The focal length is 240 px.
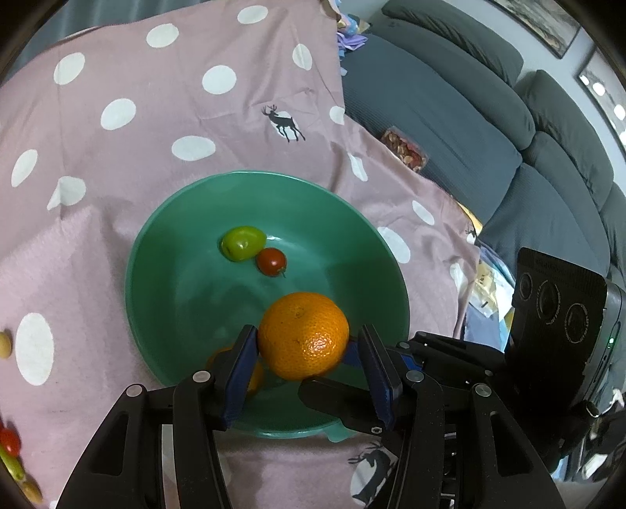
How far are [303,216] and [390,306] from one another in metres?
0.120

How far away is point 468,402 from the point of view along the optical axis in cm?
6.3

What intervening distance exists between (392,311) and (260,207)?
6.11 inches

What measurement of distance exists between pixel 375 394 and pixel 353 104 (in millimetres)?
642

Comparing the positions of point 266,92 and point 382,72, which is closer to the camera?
point 266,92

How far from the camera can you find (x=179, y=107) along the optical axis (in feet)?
1.019

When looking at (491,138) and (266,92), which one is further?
(491,138)

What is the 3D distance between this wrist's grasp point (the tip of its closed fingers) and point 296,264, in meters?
0.128

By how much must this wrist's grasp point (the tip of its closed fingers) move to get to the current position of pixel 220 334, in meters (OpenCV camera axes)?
(-0.076, 0.022, 0.058)

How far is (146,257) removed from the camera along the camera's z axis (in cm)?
13.7

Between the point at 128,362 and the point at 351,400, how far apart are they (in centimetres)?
15.3

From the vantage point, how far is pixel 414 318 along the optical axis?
290 mm

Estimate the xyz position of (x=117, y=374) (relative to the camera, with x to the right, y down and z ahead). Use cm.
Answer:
(-14.5, 8.0, 12.4)

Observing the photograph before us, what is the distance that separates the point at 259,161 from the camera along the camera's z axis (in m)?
0.337

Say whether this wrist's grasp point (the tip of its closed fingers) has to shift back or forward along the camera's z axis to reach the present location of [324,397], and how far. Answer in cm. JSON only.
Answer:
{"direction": "back", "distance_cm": 3.5}

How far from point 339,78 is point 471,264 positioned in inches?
21.10

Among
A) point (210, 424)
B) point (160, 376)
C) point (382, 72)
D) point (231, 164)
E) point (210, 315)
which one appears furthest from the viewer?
point (382, 72)

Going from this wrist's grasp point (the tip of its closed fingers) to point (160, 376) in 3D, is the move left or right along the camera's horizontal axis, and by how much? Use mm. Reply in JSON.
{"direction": "left", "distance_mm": 77}

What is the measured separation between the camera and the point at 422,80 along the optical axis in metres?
0.493

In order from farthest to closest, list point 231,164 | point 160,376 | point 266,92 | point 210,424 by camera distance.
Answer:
point 266,92 > point 231,164 > point 160,376 > point 210,424

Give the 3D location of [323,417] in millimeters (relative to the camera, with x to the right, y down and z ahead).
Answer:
(7, 88, 122)

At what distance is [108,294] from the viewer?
141 mm

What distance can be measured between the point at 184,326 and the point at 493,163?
0.795 metres

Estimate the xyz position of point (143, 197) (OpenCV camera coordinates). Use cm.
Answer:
(-19.4, -8.1, 22.3)

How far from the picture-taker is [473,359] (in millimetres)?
122

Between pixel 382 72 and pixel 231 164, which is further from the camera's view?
pixel 382 72

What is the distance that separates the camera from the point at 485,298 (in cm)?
39.8
